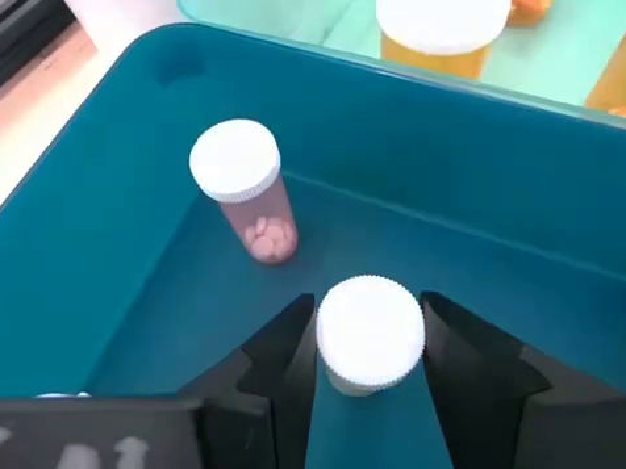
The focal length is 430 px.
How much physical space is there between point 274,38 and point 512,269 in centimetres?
12.9

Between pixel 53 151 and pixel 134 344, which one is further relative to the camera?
pixel 134 344

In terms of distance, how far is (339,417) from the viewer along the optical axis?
0.157m

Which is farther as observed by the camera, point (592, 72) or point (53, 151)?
point (592, 72)

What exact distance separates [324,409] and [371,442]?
0.021m

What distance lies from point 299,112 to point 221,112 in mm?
37

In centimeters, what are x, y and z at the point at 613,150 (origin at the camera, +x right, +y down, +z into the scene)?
(9.0, -2.5, 12.4)

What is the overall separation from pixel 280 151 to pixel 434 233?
0.077 metres

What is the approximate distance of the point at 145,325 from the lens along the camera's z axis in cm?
17.9

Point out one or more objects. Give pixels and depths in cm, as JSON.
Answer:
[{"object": "white cap", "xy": [370, 334], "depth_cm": 10.2}]

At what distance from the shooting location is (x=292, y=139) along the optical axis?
0.598 ft

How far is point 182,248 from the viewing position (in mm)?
191

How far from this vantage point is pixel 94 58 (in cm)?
25.6

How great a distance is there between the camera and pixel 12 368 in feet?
0.451

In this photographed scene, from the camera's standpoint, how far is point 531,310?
0.543ft

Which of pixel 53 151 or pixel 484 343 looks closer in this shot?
pixel 484 343

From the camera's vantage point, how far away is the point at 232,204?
5.31 inches

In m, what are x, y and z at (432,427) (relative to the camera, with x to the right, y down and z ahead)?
(0.043, 0.070, 0.152)
